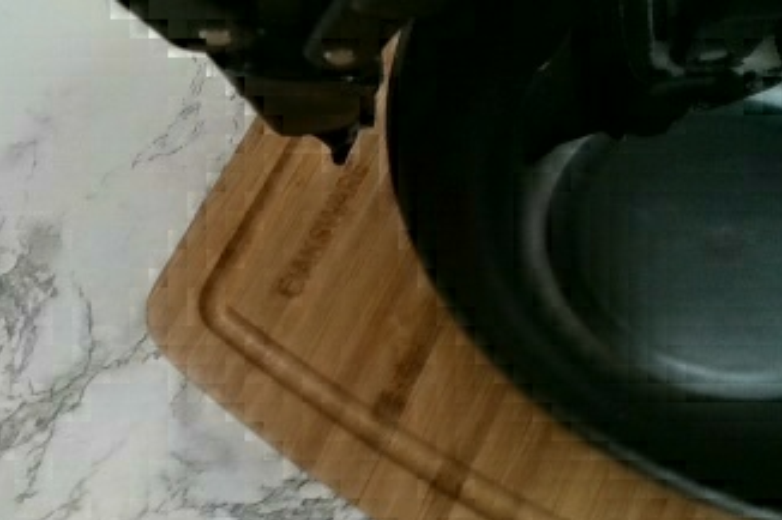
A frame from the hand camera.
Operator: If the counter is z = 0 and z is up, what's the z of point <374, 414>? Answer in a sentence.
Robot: It's 19 millimetres up.
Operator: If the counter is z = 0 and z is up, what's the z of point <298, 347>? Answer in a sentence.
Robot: It's 19 millimetres up.
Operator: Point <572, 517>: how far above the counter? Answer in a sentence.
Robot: It's 18 millimetres up.
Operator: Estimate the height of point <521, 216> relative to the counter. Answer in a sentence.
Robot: It's 23 millimetres up.
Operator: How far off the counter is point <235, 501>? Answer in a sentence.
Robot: It's 0 millimetres up.
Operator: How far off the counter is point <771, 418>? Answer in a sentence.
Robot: It's 18 millimetres up.
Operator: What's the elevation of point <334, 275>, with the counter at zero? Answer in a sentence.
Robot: Its height is 19 millimetres.
